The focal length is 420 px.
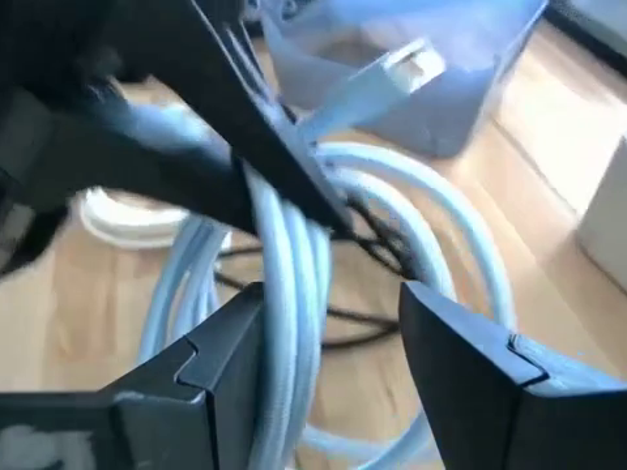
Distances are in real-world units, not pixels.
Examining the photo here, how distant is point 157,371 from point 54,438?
3.0cm

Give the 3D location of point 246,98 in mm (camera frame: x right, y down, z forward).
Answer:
(-15, -31, 96)

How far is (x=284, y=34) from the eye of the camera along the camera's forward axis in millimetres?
322

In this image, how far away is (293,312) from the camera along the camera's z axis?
0.093m

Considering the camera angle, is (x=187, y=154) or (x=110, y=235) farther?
(x=110, y=235)

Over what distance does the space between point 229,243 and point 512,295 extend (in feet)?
0.579

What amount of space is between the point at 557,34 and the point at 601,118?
0.135 metres

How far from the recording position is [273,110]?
10.6 centimetres

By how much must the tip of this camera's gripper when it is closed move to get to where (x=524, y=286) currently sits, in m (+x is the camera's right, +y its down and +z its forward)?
(0.117, 0.012, 0.144)

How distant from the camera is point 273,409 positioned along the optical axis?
88mm

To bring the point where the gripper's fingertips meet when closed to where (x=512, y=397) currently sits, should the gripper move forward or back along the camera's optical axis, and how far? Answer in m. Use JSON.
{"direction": "back", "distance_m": 0.048}

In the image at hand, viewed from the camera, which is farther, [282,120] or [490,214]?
[490,214]

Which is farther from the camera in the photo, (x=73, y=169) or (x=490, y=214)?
(x=490, y=214)

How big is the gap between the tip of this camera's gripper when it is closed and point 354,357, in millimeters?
131

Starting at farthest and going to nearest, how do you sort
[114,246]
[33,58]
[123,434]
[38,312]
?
[114,246], [38,312], [33,58], [123,434]

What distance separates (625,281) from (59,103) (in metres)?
0.281

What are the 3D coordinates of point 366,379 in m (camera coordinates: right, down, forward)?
(0.028, 0.076, 0.223)

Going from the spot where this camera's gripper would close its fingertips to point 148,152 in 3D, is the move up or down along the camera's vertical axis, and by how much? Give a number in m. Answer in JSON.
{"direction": "up", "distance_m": 0.038}

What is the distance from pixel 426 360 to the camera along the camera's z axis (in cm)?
9.0

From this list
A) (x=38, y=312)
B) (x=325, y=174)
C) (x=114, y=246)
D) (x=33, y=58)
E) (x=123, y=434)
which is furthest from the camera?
(x=114, y=246)

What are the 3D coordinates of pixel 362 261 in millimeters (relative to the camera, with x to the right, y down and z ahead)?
(31, 17, 268)

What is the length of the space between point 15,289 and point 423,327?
0.276 metres

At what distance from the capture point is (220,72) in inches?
3.67

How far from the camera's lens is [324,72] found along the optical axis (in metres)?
0.320

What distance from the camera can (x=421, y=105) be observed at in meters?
0.306

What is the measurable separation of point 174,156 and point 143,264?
0.192m

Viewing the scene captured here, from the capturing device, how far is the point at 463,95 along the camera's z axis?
0.287 m
